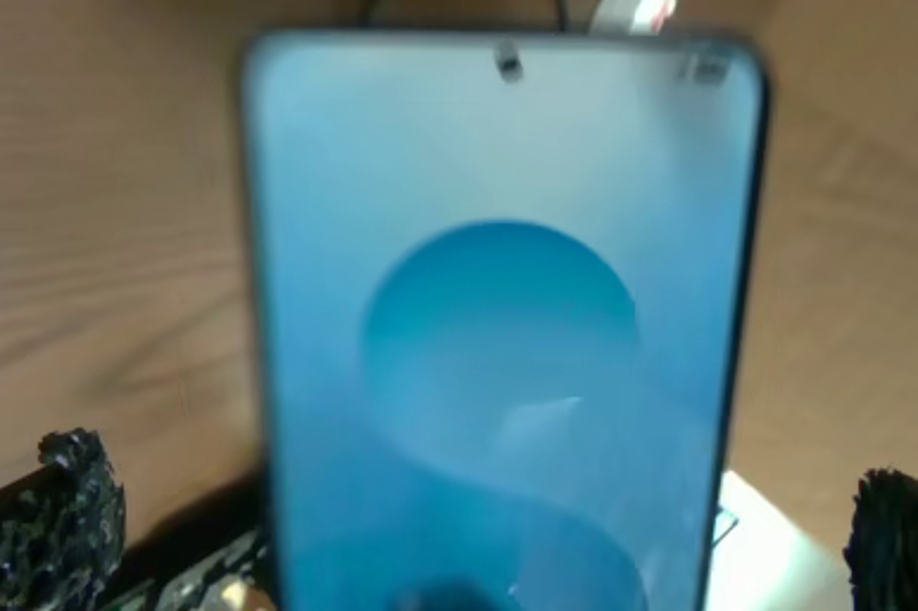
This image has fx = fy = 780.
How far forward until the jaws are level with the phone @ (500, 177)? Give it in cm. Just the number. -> 2.5
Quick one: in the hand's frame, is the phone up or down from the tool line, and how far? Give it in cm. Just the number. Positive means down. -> -3.4
